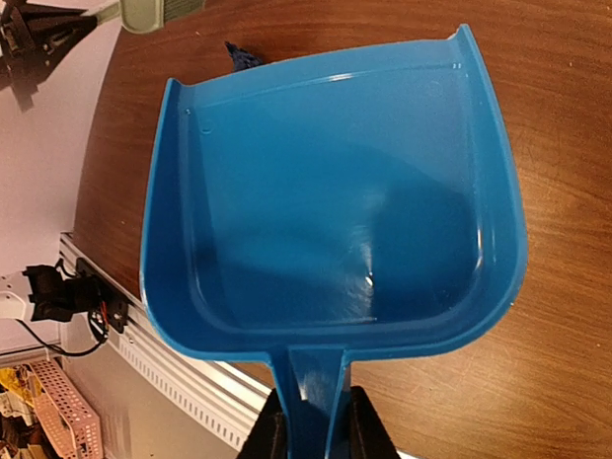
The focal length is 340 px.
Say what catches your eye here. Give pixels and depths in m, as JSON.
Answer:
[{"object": "blue dustpan", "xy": [336, 188], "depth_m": 0.109}]

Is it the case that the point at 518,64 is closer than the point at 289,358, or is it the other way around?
the point at 289,358

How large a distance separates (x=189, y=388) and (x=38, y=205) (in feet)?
1.58

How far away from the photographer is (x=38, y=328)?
60.5 centimetres

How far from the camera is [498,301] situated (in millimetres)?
68

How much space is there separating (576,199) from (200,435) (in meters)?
0.54

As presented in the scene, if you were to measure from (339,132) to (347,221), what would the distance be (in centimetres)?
3.1

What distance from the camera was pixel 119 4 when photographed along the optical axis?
240mm

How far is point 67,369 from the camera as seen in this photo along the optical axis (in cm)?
65.0

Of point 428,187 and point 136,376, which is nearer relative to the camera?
point 428,187

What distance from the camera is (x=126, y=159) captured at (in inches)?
19.15

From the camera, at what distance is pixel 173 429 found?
0.44m

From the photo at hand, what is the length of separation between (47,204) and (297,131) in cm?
68.4

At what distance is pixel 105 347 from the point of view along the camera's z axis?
0.53 meters

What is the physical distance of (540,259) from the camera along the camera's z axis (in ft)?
0.76

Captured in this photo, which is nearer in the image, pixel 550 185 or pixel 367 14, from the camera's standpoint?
pixel 550 185

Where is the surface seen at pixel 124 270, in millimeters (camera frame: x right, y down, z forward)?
(-293, 68, 486)

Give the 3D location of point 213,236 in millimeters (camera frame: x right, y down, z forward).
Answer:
(-33, 3, 118)
